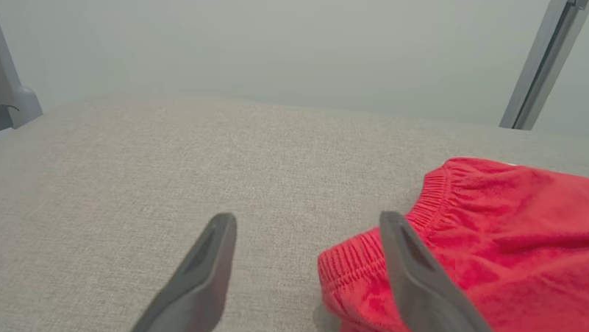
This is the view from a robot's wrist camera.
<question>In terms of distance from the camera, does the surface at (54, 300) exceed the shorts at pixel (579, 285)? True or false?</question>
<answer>True</answer>
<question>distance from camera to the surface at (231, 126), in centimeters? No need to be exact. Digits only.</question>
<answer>37</answer>
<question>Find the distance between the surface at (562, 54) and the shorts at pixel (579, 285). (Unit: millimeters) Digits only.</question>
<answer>648</answer>
